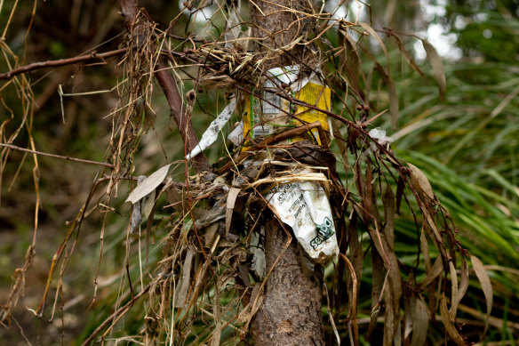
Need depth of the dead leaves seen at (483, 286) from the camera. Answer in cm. 97.2 cm.
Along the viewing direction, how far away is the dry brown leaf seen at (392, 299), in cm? 99.3 cm.
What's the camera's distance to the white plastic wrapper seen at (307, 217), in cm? 90.6 cm.
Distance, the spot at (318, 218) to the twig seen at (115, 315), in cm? 32.1 cm.
